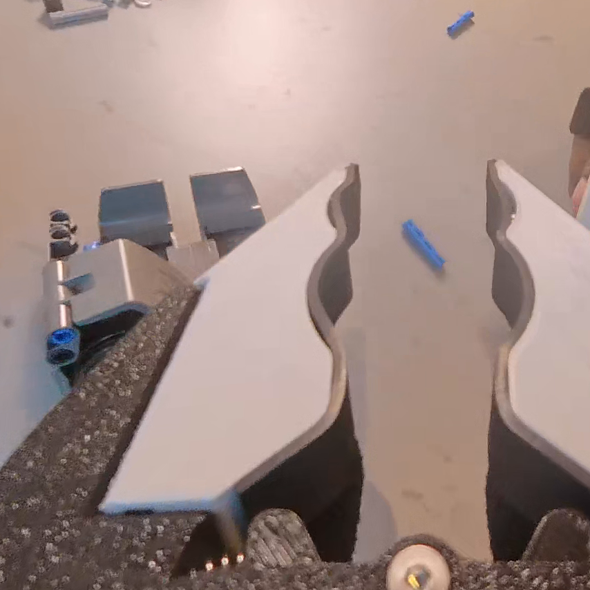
| the spot at [404, 25] observed depth (cm) | 29 |
| depth to the blue pin at [422, 242] (cm) | 22 |
| straight-line distance the spot at [571, 313] to the spot at [21, 400] (cm) | 17 |
| depth of the spot at [288, 459] (cm) | 7 |
| deeper of the spot at [249, 259] and the spot at [21, 400] | spot at [21, 400] |
| farther of the spot at [571, 313] and the spot at [401, 368] | spot at [401, 368] |
